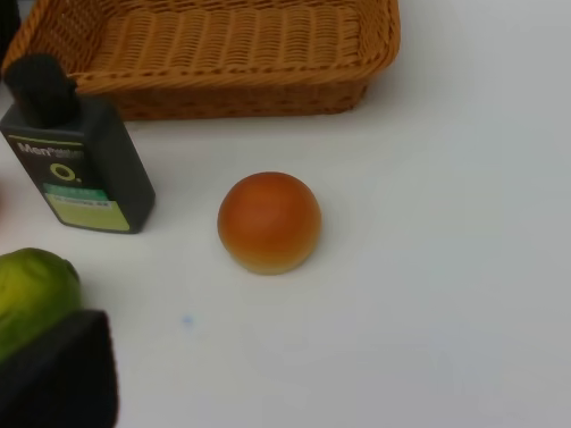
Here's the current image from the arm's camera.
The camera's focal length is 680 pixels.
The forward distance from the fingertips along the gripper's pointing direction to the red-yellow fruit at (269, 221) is 27 centimeters.
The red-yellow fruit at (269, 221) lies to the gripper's left.
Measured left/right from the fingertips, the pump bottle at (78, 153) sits 17 centimeters to the left.
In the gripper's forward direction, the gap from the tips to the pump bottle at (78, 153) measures 28 centimeters.
